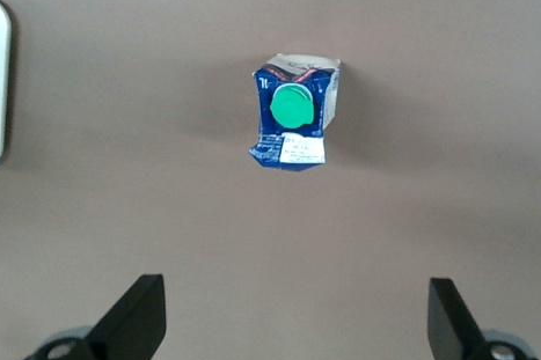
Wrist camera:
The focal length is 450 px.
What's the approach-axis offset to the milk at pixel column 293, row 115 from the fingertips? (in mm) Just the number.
184
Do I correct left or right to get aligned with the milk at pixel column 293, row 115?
left
